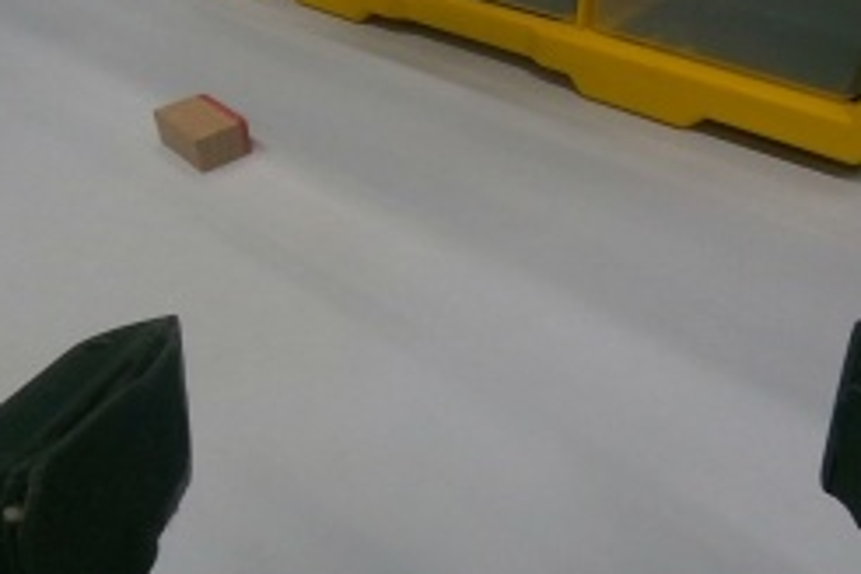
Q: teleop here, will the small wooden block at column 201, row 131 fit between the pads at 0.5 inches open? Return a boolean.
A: false
